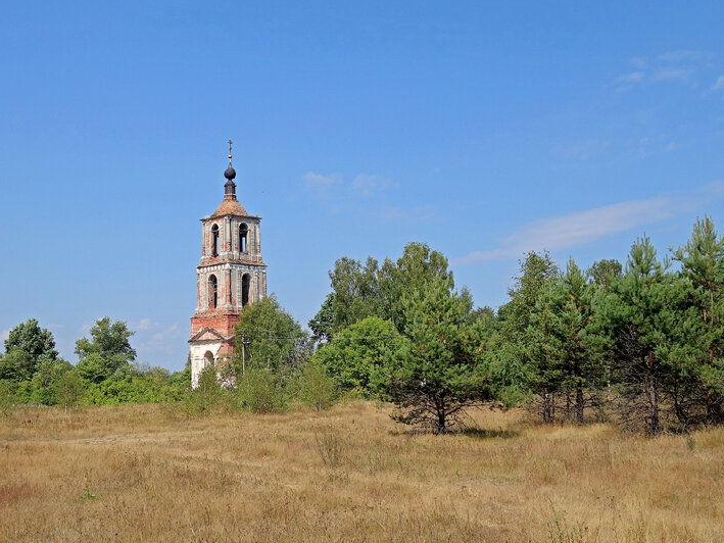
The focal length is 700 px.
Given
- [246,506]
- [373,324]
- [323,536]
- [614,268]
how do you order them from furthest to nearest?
[614,268]
[373,324]
[246,506]
[323,536]

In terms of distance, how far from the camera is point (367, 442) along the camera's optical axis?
75.1 ft

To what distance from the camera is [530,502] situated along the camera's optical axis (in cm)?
1270

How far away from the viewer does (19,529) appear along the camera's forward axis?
1008cm

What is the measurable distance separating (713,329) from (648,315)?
5.51 feet

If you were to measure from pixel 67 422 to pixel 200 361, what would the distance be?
2712cm

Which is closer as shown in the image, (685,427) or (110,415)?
(685,427)

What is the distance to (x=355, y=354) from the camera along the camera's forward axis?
187 ft

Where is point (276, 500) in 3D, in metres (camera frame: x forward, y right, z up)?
(12.51, -1.58, -4.18)

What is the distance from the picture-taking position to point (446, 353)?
24.1 m

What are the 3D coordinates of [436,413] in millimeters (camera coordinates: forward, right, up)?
(26483, 2673, -5323)

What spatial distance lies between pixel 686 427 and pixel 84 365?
5202 centimetres

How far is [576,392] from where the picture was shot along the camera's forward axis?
27658 millimetres

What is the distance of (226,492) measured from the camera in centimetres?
1329

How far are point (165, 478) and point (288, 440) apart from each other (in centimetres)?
878

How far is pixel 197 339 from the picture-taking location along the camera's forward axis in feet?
205

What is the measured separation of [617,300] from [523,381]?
665 cm

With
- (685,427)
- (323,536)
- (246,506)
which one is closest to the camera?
(323,536)

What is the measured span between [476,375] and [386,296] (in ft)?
138

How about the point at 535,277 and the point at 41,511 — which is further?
the point at 535,277

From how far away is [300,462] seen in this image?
1859 centimetres

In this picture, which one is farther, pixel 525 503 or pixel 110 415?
pixel 110 415

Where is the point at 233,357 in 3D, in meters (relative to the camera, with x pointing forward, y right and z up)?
(58.92, -11.14, -7.48)
